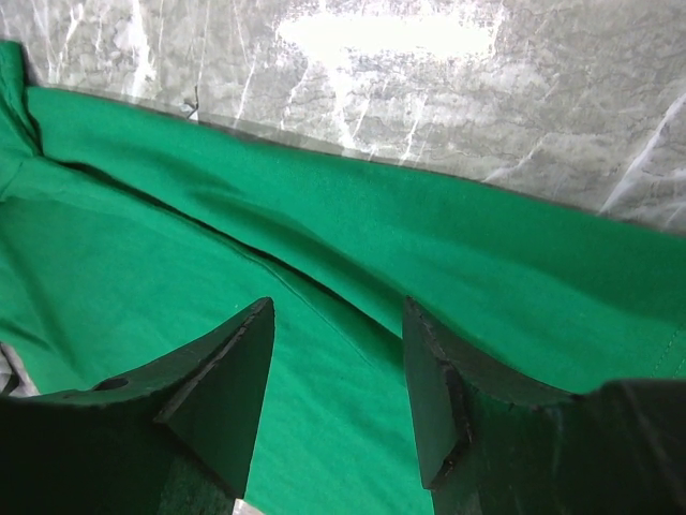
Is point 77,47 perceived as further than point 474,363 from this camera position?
Yes

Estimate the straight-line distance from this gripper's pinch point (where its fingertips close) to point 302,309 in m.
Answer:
0.092

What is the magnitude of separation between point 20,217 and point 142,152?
7.32 inches

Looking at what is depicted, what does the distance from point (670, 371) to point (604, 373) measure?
23 millimetres

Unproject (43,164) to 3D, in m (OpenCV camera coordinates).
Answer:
(-0.201, -0.059, 0.272)

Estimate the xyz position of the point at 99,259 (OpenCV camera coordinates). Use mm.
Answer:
(-190, 3, 313)

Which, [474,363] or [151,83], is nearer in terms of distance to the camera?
[474,363]

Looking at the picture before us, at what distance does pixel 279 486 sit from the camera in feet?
1.059

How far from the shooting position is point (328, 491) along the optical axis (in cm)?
29.5

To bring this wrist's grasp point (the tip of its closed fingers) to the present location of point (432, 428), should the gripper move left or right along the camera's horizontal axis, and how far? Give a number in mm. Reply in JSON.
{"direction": "right", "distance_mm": 23}

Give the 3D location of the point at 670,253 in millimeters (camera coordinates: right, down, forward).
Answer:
(112, -1, 147)

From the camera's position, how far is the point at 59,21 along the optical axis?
0.794 ft

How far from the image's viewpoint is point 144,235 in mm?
276

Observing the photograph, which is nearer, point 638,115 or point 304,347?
point 638,115

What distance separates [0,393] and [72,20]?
46.3 centimetres

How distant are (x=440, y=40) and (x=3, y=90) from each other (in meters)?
0.282

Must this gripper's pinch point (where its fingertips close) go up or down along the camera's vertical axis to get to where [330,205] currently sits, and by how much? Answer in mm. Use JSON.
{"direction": "up", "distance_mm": 42}

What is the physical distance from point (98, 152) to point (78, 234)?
91 millimetres

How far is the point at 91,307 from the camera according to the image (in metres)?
0.348

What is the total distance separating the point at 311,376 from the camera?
0.255 m

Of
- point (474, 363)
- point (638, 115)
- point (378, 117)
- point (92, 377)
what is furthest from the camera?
point (92, 377)

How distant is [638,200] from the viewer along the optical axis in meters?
0.146

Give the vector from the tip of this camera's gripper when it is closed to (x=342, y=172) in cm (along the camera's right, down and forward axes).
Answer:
(0.1, -5.6, 4.4)

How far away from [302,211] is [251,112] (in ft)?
0.179

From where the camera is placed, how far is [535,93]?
0.148 m

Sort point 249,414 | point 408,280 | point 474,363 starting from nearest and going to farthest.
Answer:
point 474,363 → point 249,414 → point 408,280

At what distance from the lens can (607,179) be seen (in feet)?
0.485
